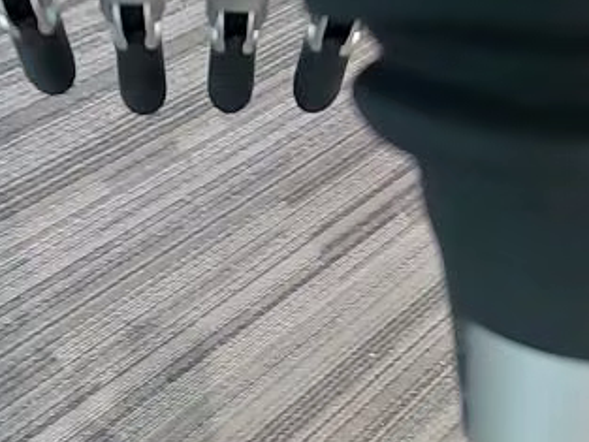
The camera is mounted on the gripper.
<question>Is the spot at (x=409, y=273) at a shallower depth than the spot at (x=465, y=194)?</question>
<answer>Nope</answer>
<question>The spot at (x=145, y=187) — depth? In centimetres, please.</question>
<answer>~67.0 cm</answer>
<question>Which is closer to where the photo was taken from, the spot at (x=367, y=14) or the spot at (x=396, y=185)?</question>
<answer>The spot at (x=367, y=14)</answer>
